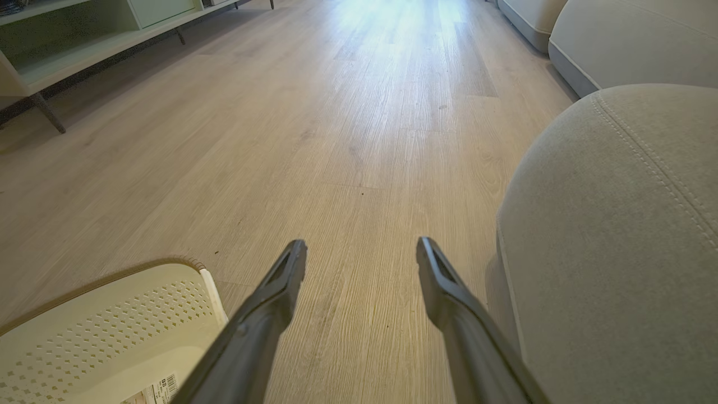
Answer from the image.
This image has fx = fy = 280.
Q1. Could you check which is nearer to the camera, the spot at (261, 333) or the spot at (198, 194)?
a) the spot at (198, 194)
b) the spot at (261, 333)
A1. b)

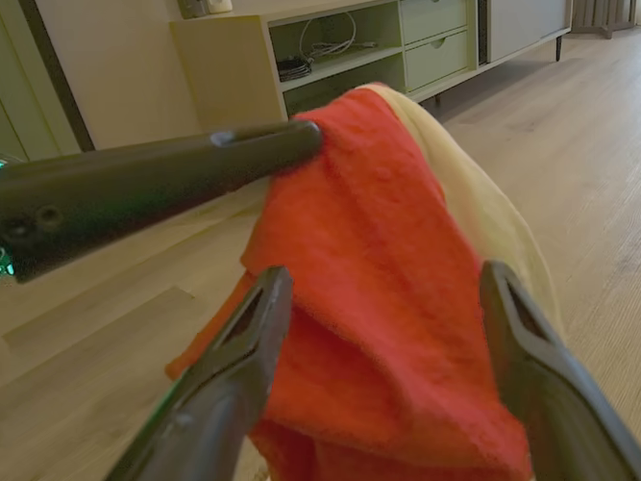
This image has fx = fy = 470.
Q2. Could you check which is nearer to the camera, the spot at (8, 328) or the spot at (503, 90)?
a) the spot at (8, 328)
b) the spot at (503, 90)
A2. a)

